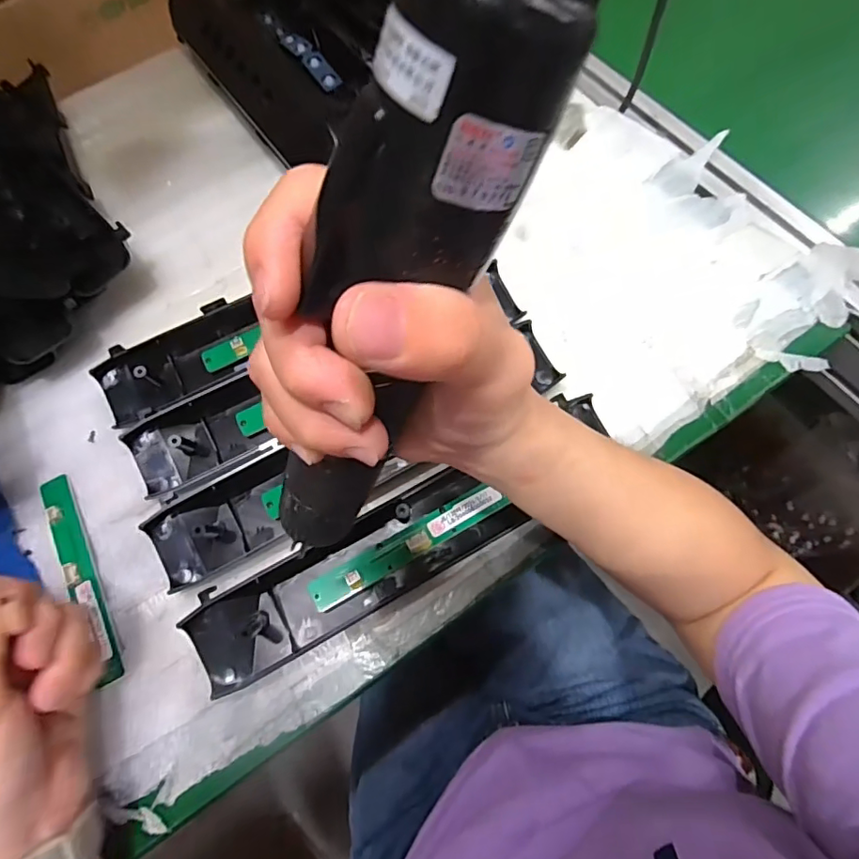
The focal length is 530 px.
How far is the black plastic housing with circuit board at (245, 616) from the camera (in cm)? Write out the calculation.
Edges: (204, 670), (504, 501)
Real size ≈ 20.8 cm
Size in pixels = √((504 − 204)² + (670 − 501)²) = 344 px
Distance = focal length × real size ÷ size in pixels = 530 × 20.8 ÷ 344 = 32.0 cm
